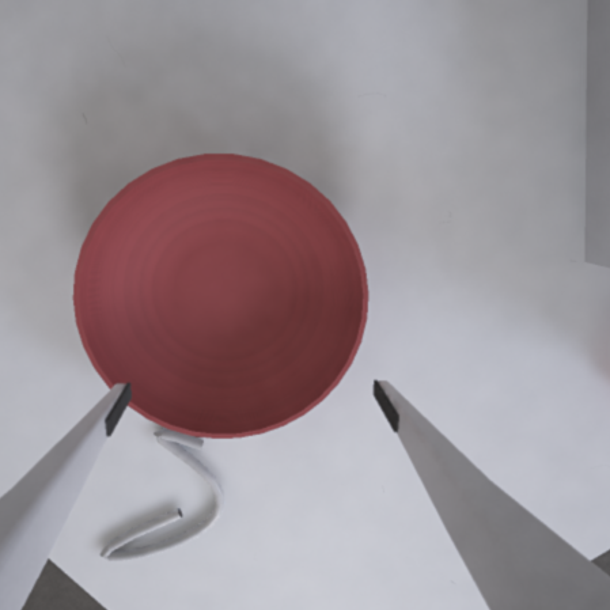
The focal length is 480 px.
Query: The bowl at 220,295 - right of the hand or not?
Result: no
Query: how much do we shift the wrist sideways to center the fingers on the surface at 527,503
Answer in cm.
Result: 19.7 cm right
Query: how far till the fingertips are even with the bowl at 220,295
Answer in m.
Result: 0.133 m
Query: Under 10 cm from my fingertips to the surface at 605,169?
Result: no
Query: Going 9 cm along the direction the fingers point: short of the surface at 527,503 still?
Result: yes
